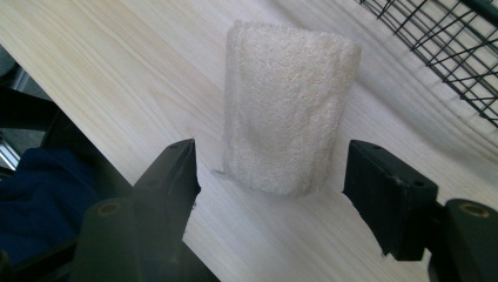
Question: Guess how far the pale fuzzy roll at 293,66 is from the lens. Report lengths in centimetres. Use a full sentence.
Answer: The camera sees the pale fuzzy roll at 293,66 at a depth of 10.6cm.

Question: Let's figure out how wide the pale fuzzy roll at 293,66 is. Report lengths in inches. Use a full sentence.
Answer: The true width of the pale fuzzy roll at 293,66 is 2.1in.

